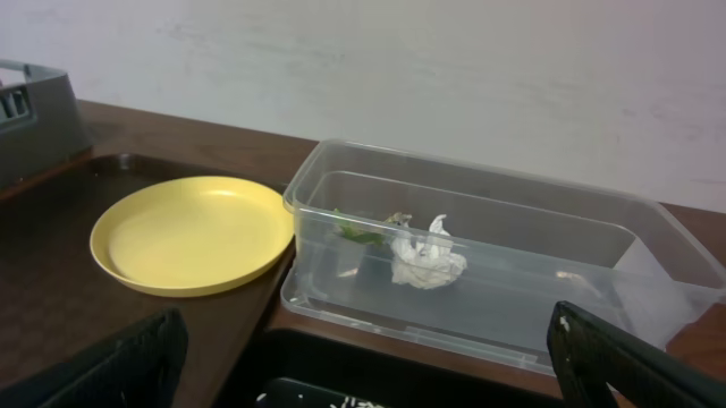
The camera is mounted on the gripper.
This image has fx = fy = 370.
how much distance between gripper fingers and the yellow plate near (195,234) Distance is 0.324 m.
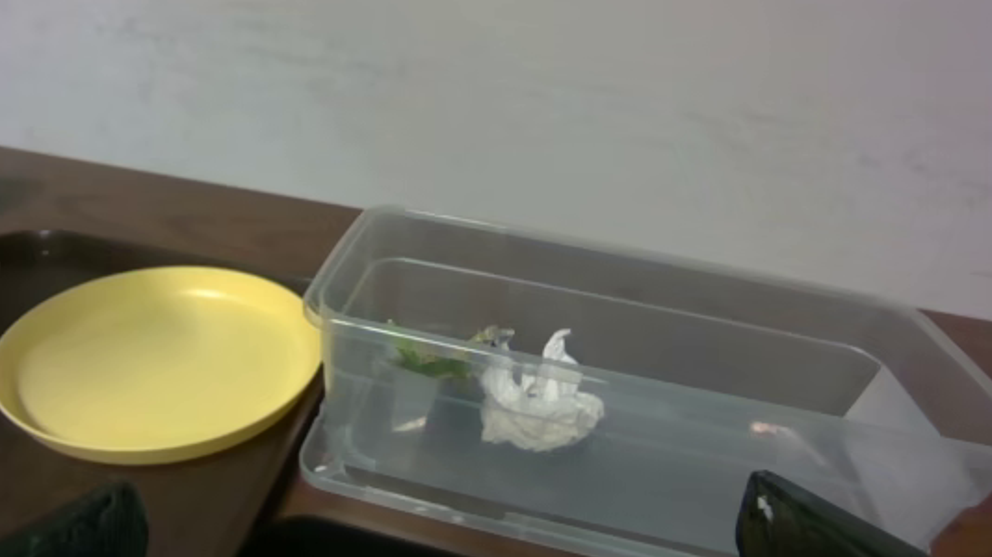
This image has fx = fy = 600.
how much distance between gripper fingers and the yellow plate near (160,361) Distance is 0.324 m.
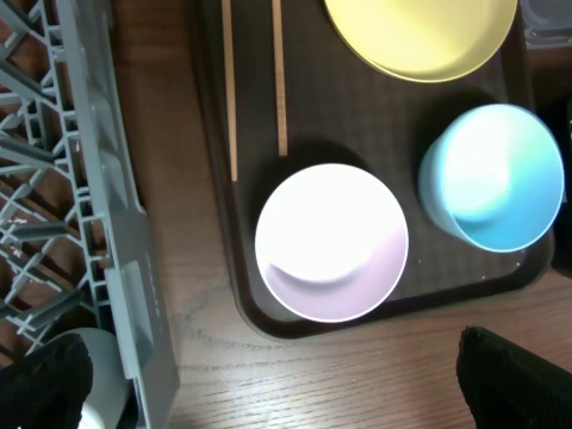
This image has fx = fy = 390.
how much distance between gripper fingers and the yellow plate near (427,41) Distance is 0.353 m.
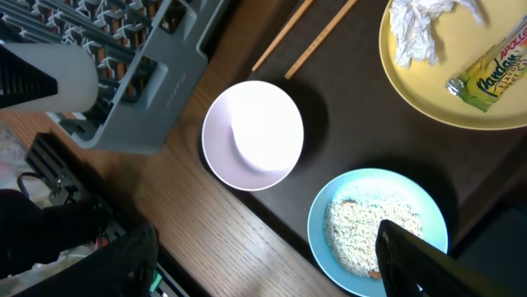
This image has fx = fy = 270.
how much distance between gripper fingers and the white bowl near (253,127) Distance is 0.251 m.
